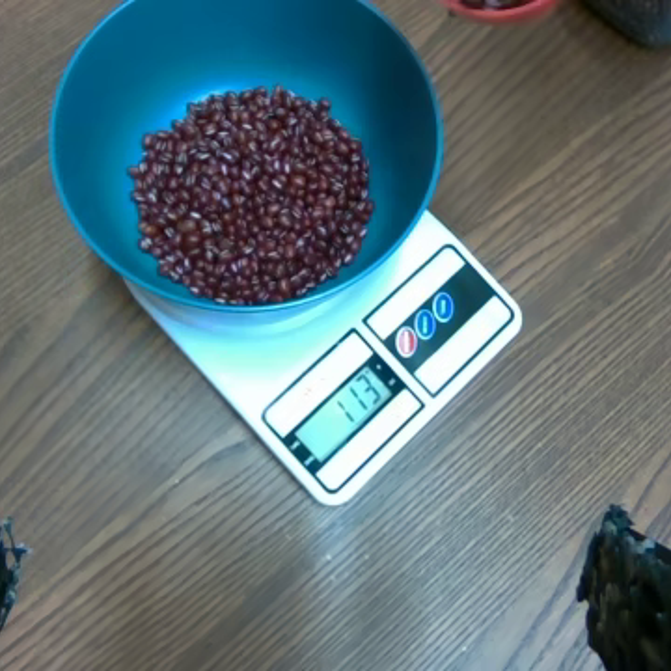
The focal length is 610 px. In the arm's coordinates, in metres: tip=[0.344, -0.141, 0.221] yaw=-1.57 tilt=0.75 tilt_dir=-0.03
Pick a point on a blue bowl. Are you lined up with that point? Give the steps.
Blue bowl: pixel (172, 53)
Spot straight below the gripper: (289, 529)
Gap right in the image ≈ -0.063 m
Gap up in the image ≈ 0.226 m
Image right, in the arm's axes = (cos(yaw), sin(yaw)) = (cos(-1.57), sin(-1.57)) = (0.001, -1.000)
Image up, in the arm's axes = (-sin(yaw), cos(yaw)) = (1.000, 0.001)
Move = gap right · image right + gap up · image up = -0.063 · (0.001, -1.000) + 0.226 · (1.000, 0.001) = (0.226, 0.063) m
Goal = tip + move = (0.344, -0.141) + (0.226, 0.063) = (0.570, -0.078) m
Distance to move = √(0.226² + 0.063²) = 0.235 m
Lined up (within 0.02 m)? 0.235 ≥ 0.02, so no
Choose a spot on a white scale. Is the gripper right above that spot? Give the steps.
White scale: pixel (336, 371)
Spot straight below the gripper: (289, 529)
Gap right in the image ≈ 0.023 m
Gap up in the image ≈ 0.077 m
Image right, in the arm's axes = (cos(yaw), sin(yaw)) = (cos(-1.57), sin(-1.57)) = (0.001, -1.000)
Image up, in the arm's axes = (-sin(yaw), cos(yaw)) = (1.000, 0.001)
Move = gap right · image right + gap up · image up = 0.023 · (0.001, -1.000) + 0.077 · (1.000, 0.001) = (0.077, -0.023) m
Goal = tip + move = (0.344, -0.141) + (0.077, -0.023) = (0.421, -0.164) m
Distance to move = √(0.077² + (-0.023)²) = 0.080 m
Lined up (within 0.02 m)? 0.080 ≥ 0.02, so no
